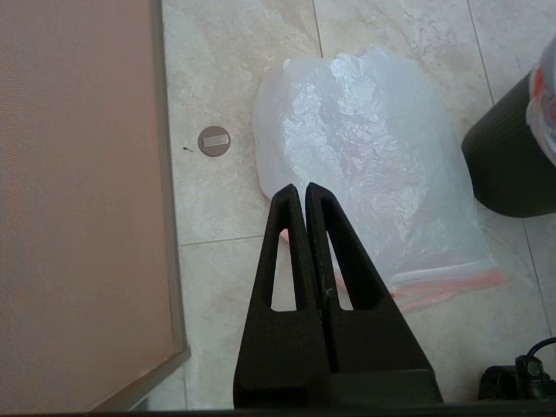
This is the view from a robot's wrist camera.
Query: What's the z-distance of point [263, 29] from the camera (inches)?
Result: About 29.9 inches from the camera.
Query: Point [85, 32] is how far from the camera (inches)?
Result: About 16.1 inches.
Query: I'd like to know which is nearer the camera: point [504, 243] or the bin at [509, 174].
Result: That would be the bin at [509, 174].
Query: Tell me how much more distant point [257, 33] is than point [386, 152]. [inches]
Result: 8.2 inches, approximately.
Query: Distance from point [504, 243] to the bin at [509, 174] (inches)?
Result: They're about 6.4 inches apart.
